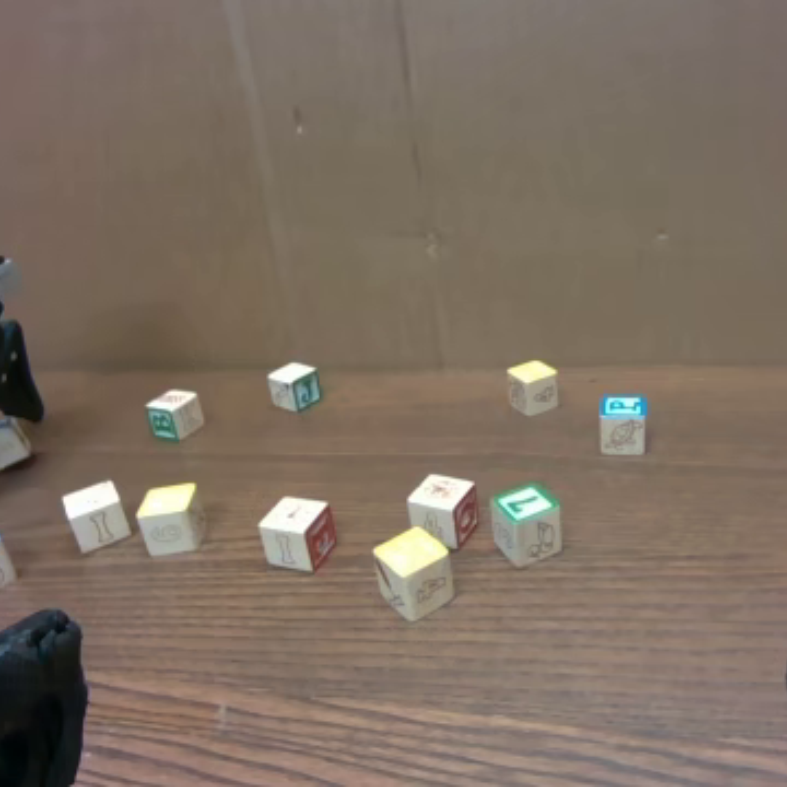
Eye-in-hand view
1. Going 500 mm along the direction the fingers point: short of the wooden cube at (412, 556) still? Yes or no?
no
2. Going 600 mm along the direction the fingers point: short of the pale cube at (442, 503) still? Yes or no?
no
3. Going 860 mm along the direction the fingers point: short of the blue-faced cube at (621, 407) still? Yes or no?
no
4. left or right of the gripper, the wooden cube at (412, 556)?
I'm going with left.
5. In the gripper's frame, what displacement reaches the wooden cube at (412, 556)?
The hand-frame displacement from the fingertips to the wooden cube at (412, 556) is 2 cm left, 16 cm down and 22 cm forward.
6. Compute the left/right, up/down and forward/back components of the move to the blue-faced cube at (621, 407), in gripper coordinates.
It's 11 cm right, 14 cm down and 36 cm forward.
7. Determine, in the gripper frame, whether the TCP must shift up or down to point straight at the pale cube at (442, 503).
In gripper coordinates, the vertical direction toward the pale cube at (442, 503) is down.
